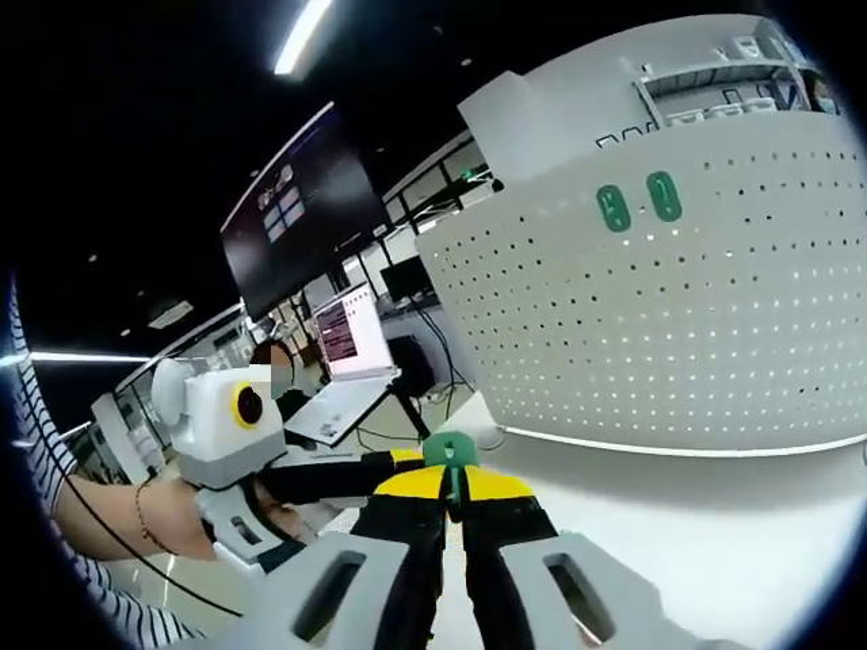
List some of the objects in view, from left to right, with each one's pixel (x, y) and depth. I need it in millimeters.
1. large black television: [314, 205]; 538 mm
2. laptop: [350, 335]; 760 mm
3. black computer monitor: [408, 278]; 2873 mm

